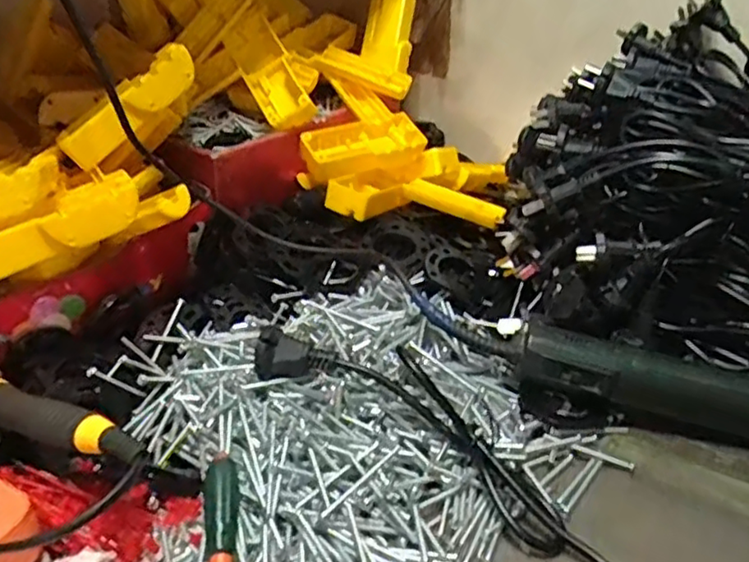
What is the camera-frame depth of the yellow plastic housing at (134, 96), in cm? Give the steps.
Edges: (76, 164), (193, 63)
Real size across the line of sight ≈ 11.5 cm
Size in the image = sqrt((193 - 76)^2 + (164 - 63)^2) = 155 px
Focal length ≈ 640 px
Distance = focal length * real size / size in the image = 640 * 11.5 / 155 = 47.5 cm
